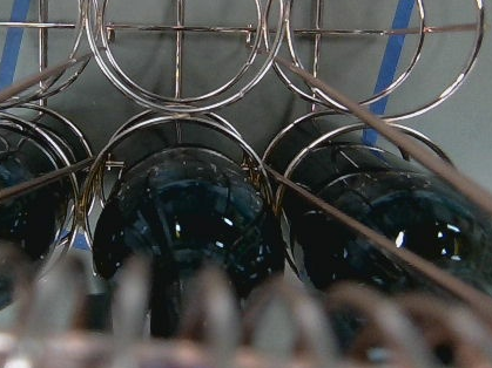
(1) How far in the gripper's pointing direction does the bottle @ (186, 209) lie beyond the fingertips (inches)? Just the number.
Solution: 0.7
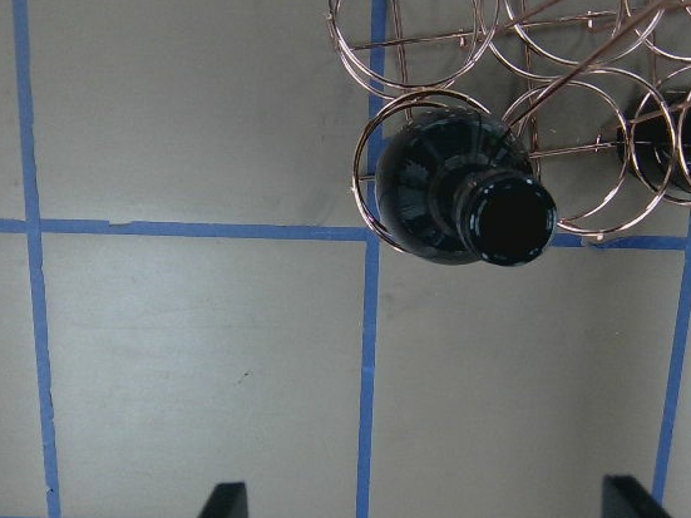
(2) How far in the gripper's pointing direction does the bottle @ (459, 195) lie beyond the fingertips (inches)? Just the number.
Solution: 1.5
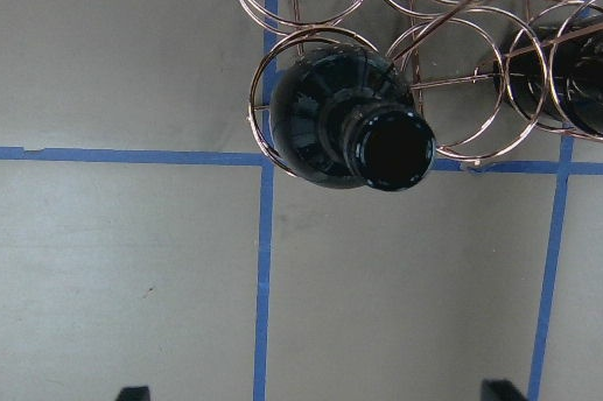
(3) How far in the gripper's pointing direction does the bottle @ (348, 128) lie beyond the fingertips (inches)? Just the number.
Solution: 1.4
